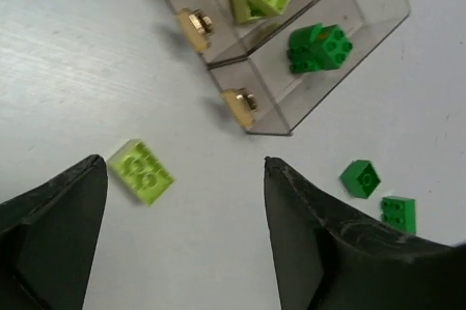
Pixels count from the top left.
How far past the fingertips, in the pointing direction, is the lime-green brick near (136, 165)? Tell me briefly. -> 102 millimetres or so.
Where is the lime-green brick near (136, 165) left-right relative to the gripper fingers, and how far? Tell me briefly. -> It comes to 47 millimetres to the left.
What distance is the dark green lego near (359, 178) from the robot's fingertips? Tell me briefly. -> Estimated at 362 millimetres.
